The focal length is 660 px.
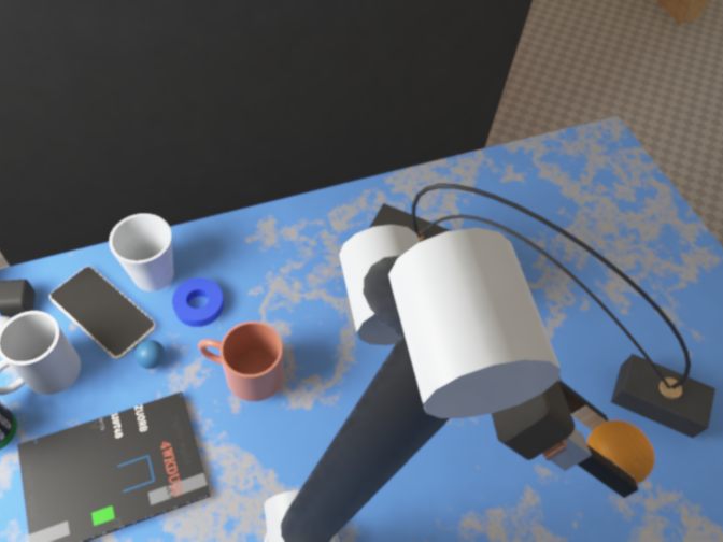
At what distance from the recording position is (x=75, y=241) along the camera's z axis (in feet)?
4.897

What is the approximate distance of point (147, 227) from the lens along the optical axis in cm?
94.0

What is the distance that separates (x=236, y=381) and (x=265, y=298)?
169 mm

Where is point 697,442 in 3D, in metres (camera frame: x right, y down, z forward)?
(0.450, 0.230, 0.900)

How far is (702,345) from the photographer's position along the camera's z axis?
0.981 metres

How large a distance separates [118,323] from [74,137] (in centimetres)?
51.2

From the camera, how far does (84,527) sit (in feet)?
2.540

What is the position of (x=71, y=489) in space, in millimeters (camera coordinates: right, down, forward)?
(-353, 267, 796)

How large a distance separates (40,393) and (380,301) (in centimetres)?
62.5

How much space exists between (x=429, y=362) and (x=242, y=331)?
1.937 ft

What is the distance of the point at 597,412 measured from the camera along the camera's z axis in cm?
68.4

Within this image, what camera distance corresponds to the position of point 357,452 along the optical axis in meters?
0.443

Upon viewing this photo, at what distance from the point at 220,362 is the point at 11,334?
265mm

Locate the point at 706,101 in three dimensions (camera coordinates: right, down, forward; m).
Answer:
(1.184, -0.582, 2.309)

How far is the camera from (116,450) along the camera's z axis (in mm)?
826

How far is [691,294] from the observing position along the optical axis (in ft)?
3.378

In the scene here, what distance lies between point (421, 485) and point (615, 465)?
0.287m

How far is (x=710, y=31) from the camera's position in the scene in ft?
8.280
